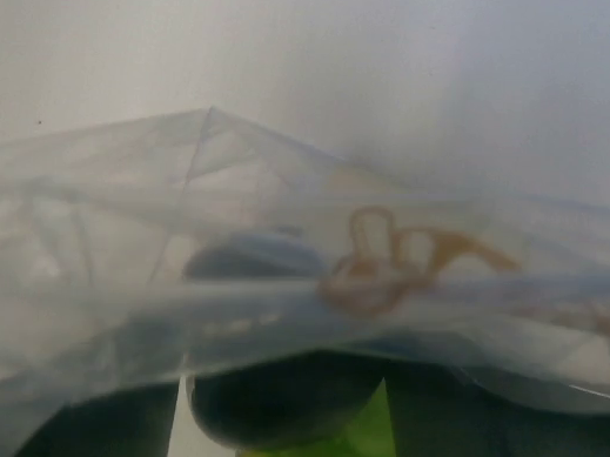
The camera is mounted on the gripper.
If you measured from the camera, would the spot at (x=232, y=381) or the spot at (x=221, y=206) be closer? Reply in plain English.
In this photo, of the spot at (x=232, y=381) and the spot at (x=221, y=206), the one closer to the camera is the spot at (x=232, y=381).
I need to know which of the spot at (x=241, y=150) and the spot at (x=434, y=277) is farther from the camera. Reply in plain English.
Of the spot at (x=241, y=150) and the spot at (x=434, y=277), the one with the larger depth is the spot at (x=241, y=150).
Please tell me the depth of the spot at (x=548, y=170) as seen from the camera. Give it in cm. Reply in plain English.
The spot at (x=548, y=170) has a depth from the camera of 15.7 cm.
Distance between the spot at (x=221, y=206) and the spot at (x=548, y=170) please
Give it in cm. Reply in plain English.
The distance of the spot at (x=221, y=206) from the spot at (x=548, y=170) is about 12.2 cm.
